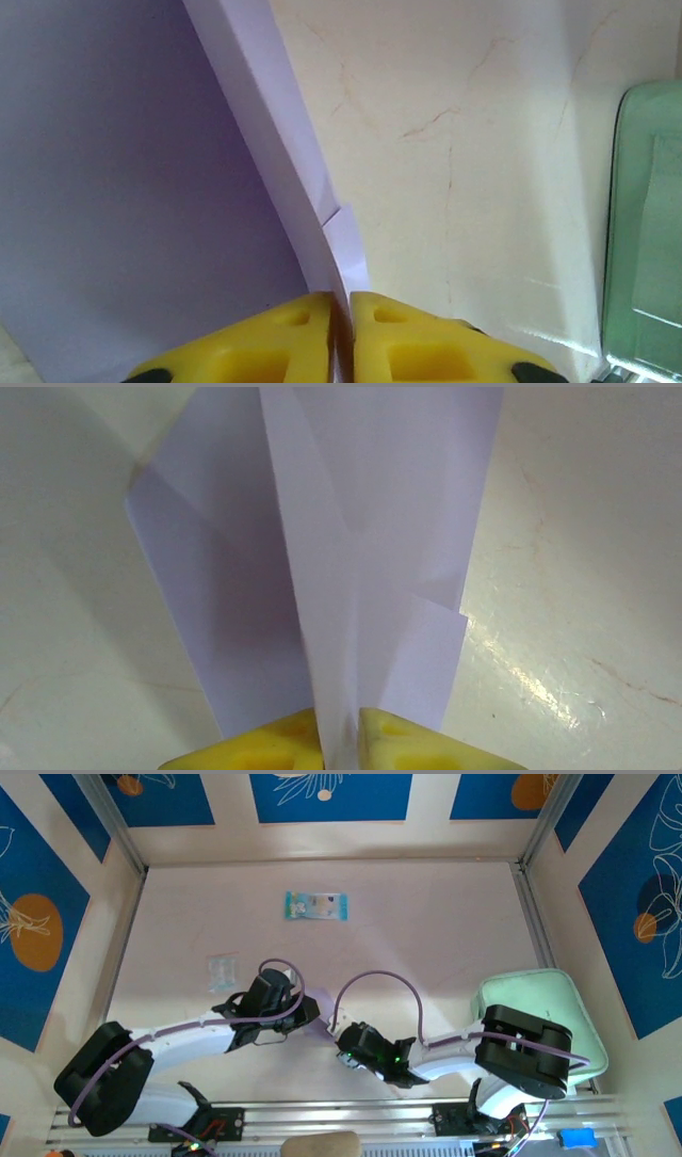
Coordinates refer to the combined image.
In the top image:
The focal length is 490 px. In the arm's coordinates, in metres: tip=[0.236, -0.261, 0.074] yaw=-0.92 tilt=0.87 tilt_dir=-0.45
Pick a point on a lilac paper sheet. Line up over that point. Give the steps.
Lilac paper sheet: at (100, 150)
Where the gripper would land: (185, 249)
Offset right in the picture ≈ -0.021 m
Offset up in the picture ≈ 0.030 m
Picture right, in the arm's axes = (cos(yaw), sin(yaw)) = (cos(-0.92), sin(-0.92)) = (0.606, -0.796)
Picture up, in the arm's axes = (-sin(yaw), cos(yaw)) = (0.796, 0.606)
Move = offset right × picture right + offset up × picture up = -0.021 × (0.606, -0.796) + 0.030 × (0.796, 0.606) = (0.011, 0.035) m
New position = tip + move = (0.236, -0.261) + (0.011, 0.035) = (0.247, -0.226) m
Distance to move = √(0.011² + 0.035²) = 0.037 m
Lined up already (within 0.02 m)? 0.037 ≥ 0.02, so no
